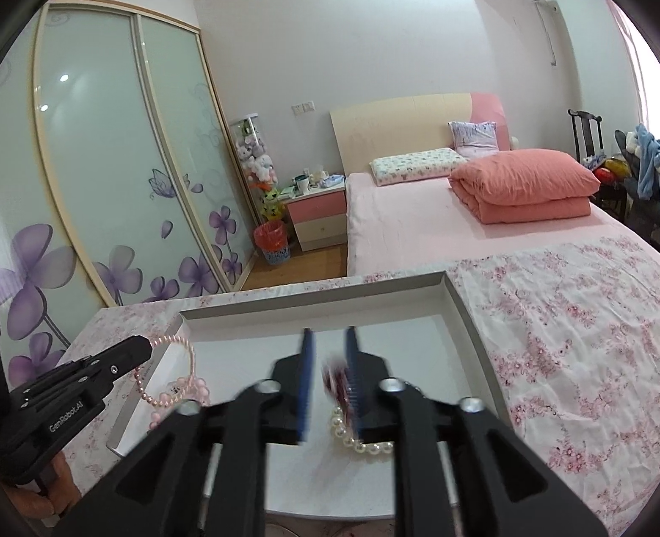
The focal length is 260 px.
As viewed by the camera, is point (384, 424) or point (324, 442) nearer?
point (384, 424)

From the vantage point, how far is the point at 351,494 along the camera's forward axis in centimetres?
12.2

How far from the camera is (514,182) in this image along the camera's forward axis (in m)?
0.810

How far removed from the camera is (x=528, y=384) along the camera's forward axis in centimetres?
14.7

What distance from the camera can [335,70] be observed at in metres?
1.627

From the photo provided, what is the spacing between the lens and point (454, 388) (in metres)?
0.171

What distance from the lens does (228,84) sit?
170.1 cm

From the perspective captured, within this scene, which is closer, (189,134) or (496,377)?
(496,377)

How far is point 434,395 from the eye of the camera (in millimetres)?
172

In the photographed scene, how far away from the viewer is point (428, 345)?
0.215m

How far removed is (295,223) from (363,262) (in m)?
1.146

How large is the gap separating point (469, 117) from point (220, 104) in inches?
81.92

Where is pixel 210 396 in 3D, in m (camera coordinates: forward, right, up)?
(0.215, -0.118, -0.125)

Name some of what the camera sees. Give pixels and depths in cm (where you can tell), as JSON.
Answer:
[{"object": "dark red bead string", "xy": [336, 380]}, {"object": "tray", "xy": [456, 300], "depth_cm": 21.6}, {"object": "pink floral cloth", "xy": [583, 354]}, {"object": "white pearl bracelet", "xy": [359, 444]}]

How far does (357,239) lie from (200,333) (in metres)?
0.879

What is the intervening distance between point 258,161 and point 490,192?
1.650 m

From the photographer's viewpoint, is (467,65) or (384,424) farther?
(467,65)

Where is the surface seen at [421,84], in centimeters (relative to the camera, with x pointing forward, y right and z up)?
(161.5, 73.5, 147.4)
